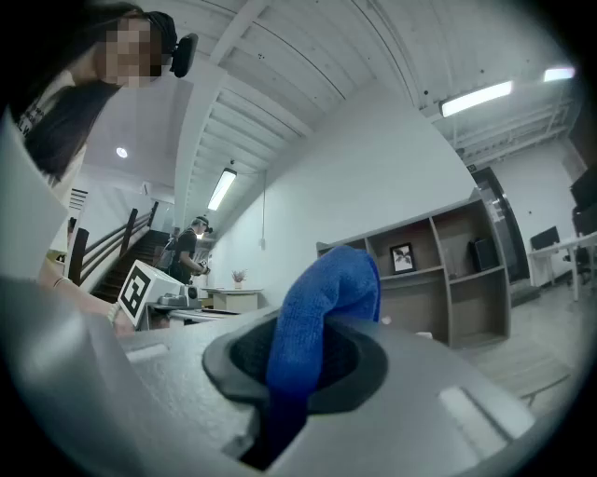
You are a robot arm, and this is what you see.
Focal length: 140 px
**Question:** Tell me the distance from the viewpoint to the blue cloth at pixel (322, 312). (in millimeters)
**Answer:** Approximately 80 mm.

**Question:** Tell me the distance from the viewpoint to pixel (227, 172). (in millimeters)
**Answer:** Approximately 1593 mm.

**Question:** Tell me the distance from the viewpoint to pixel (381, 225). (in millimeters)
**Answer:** Approximately 710 mm.

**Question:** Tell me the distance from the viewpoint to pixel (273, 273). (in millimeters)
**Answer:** Approximately 1354 mm.

